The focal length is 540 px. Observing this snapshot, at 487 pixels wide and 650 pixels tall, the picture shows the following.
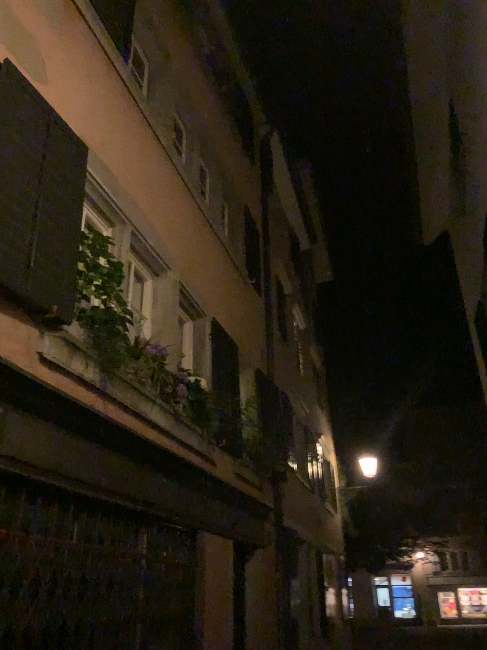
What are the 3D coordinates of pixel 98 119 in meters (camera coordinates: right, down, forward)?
(-1.10, -1.52, 4.14)

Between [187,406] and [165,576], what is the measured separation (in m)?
1.30

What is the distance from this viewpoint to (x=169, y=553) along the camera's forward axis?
13.8ft

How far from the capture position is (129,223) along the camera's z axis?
4.54m

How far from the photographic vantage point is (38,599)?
107 inches

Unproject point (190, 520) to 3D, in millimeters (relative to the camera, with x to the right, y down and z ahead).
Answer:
(-438, 1695, 4551)

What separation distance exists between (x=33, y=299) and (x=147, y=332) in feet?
7.10

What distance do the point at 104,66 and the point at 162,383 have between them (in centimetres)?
272

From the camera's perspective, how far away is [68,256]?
10.5ft

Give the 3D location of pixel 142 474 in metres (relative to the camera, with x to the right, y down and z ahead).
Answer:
(-0.70, 1.09, 3.78)

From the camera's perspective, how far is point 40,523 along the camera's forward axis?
2963 millimetres

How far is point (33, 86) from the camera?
3258mm

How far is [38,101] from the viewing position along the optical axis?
3.26 meters

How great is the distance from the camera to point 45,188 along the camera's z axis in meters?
3.13

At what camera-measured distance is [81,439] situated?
3.13 meters
